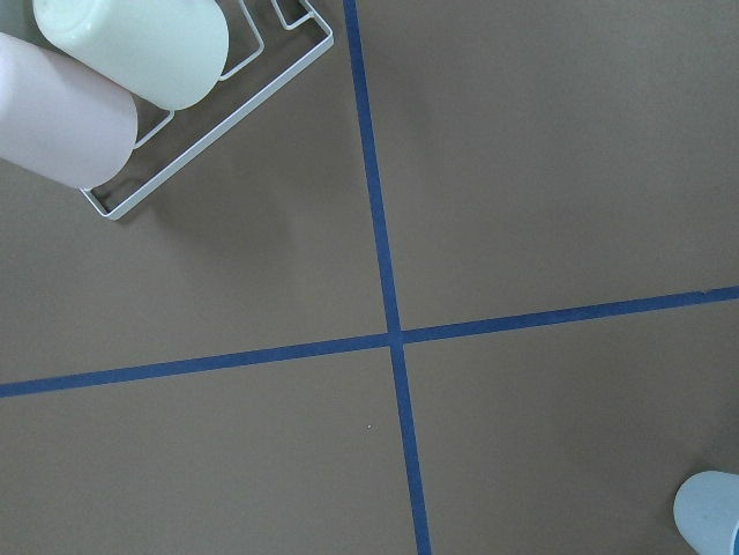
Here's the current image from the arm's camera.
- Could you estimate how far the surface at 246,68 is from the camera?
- 42.4 cm.
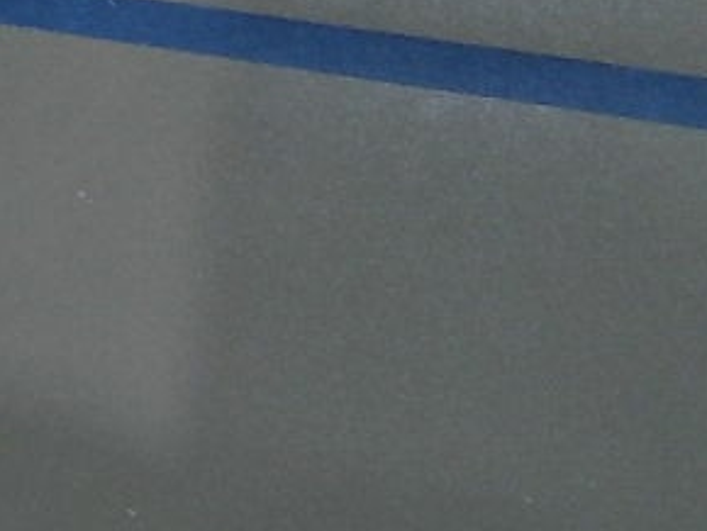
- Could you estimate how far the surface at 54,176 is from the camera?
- 22.1 cm.
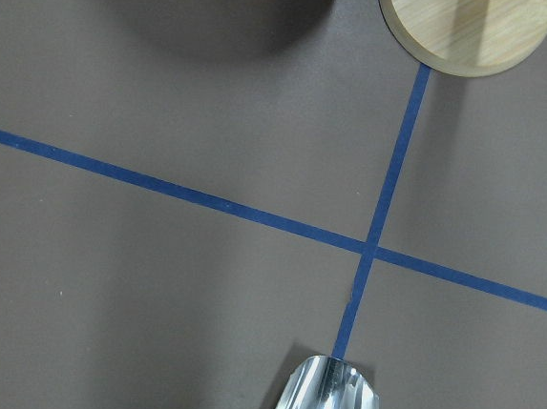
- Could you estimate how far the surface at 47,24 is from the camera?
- 34.7 cm.
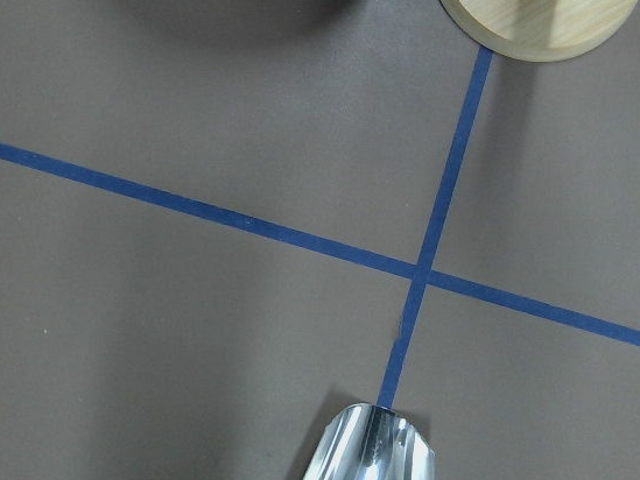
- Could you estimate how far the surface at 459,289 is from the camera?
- 35.5 cm.
